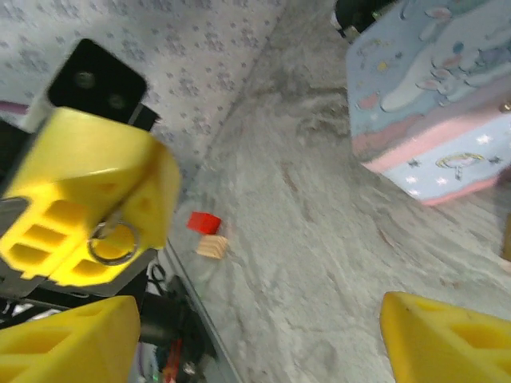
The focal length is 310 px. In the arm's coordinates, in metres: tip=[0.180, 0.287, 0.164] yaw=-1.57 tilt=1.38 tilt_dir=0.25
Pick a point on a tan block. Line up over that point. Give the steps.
Tan block: at (211, 248)
Where the gripper would land: below the picture
Offset right in the picture: about -0.254 m
Offset up in the picture: about 0.227 m
Picture right, in the arm's axes = (cos(yaw), sin(yaw)) = (cos(-1.57), sin(-1.57)) = (0.001, -1.000)
Picture up, in the arm's axes = (-sin(yaw), cos(yaw)) = (1.000, 0.001)
Move = offset right * picture right + offset up * picture up = -0.254 * (0.001, -1.000) + 0.227 * (1.000, 0.001) = (0.227, 0.254) m
Goal = tip + move = (0.180, 0.287) + (0.227, 0.254) = (0.407, 0.541) m
Length of the move = sqrt(0.227^2 + 0.254^2) = 0.341 m
Lined up before moving (within 0.02 m)? 0.341 >= 0.02, so no
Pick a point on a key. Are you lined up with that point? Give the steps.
Key: at (112, 238)
Where the gripper would land: below the picture
Offset right in the picture: about -0.023 m
Offset up in the picture: about 0.021 m
Picture right, in the arm's axes = (cos(yaw), sin(yaw)) = (cos(-1.57), sin(-1.57)) = (0.001, -1.000)
Picture up, in the arm's axes = (-sin(yaw), cos(yaw)) = (1.000, 0.001)
Move = offset right * picture right + offset up * picture up = -0.023 * (0.001, -1.000) + 0.021 * (1.000, 0.001) = (0.021, 0.023) m
Goal = tip + move = (0.180, 0.287) + (0.021, 0.023) = (0.201, 0.310) m
Length of the move = sqrt(0.021^2 + 0.023^2) = 0.031 m
Lined up (within 0.02 m)? 0.031 >= 0.02, so no
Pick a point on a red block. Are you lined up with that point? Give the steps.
Red block: at (204, 223)
Where the gripper would land: below the picture
Offset right in the picture: about -0.260 m
Offset up in the picture: about 0.271 m
Picture right, in the arm's axes = (cos(yaw), sin(yaw)) = (cos(-1.57), sin(-1.57)) = (0.001, -1.000)
Picture up, in the arm's axes = (-sin(yaw), cos(yaw)) = (1.000, 0.001)
Move = offset right * picture right + offset up * picture up = -0.260 * (0.001, -1.000) + 0.271 * (1.000, 0.001) = (0.271, 0.260) m
Goal = tip + move = (0.180, 0.287) + (0.271, 0.260) = (0.451, 0.547) m
Length of the move = sqrt(0.271^2 + 0.260^2) = 0.376 m
Lined up (within 0.02 m)? 0.376 >= 0.02, so no
